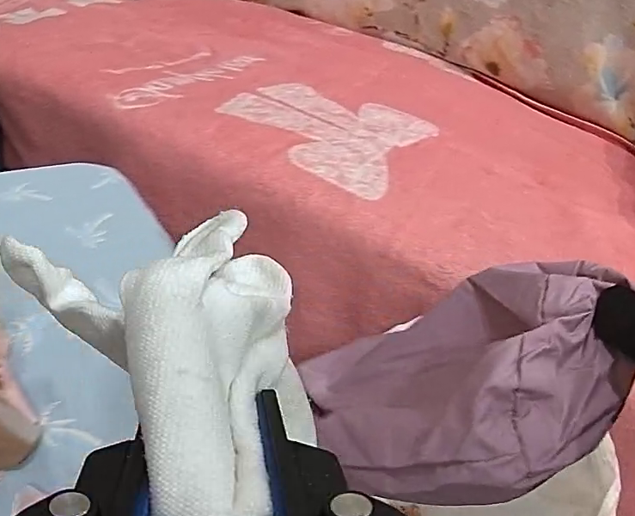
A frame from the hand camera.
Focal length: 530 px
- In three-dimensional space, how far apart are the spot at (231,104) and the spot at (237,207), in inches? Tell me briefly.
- The distance of the spot at (231,104) from the spot at (237,207) is about 5.9 in.
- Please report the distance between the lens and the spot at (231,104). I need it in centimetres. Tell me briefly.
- The spot at (231,104) sits 59.3 cm from the camera.
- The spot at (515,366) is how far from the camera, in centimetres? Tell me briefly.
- The estimated depth of the spot at (515,366) from the camera is 14.5 cm.
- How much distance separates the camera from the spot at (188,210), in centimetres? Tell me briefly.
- The distance from the camera to the spot at (188,210) is 54.1 cm.
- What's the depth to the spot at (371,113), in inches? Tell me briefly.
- The camera is separated from the spot at (371,113) by 27.1 in.
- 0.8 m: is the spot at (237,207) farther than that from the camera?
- no
